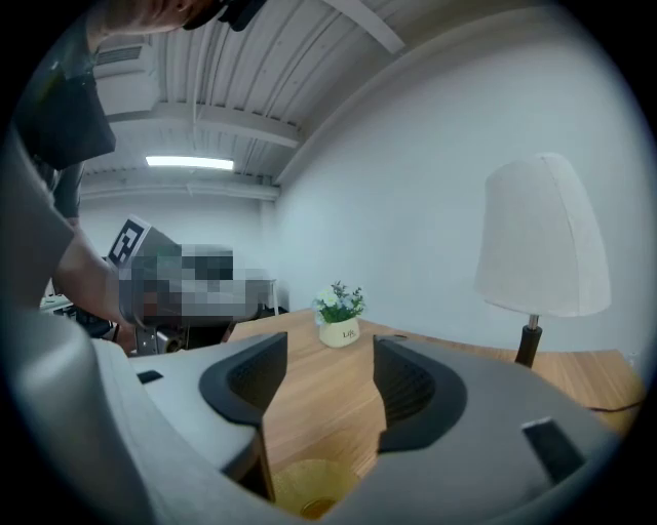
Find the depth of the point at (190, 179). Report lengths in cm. 183.2 cm
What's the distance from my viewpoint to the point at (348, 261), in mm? 1388 mm
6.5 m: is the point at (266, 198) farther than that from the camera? no
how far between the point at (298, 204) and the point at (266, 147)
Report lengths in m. 1.186 m
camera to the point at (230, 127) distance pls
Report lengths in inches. 49.8 in
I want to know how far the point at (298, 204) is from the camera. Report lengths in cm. 208.5 cm
